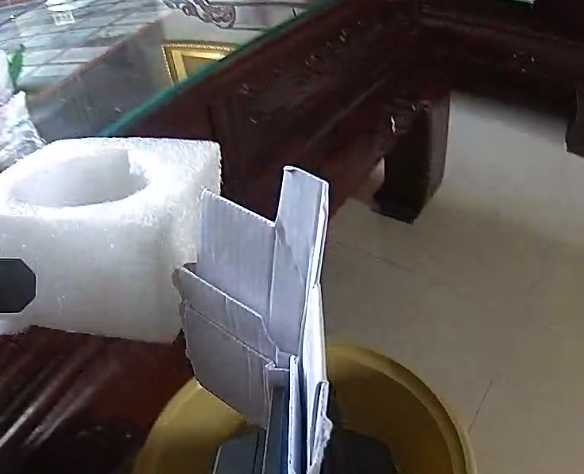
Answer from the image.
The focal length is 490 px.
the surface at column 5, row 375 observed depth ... 11.7 in
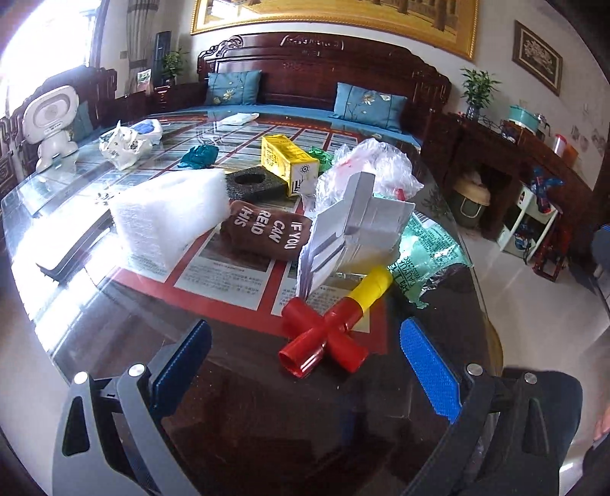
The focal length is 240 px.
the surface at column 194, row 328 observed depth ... 3.7 in
